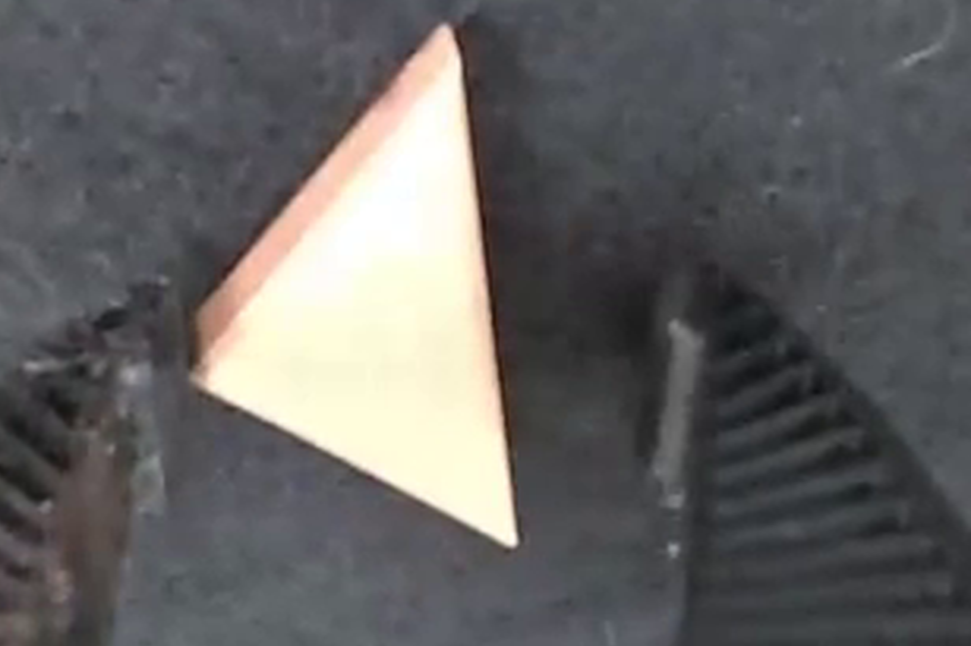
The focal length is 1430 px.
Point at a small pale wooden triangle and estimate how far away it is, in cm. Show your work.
Pixel: (379, 313)
Edges: (196, 319), (488, 285)
Size in pixels = √((488 - 196)² + (319 - 285)²) = 294 px
Physical size ≈ 2.5 cm
Depth = focal length × physical size / size in pixels = 1430 × 2.5 / 294 = 12.2 cm
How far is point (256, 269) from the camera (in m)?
0.12
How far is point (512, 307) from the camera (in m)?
0.12
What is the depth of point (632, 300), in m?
0.12
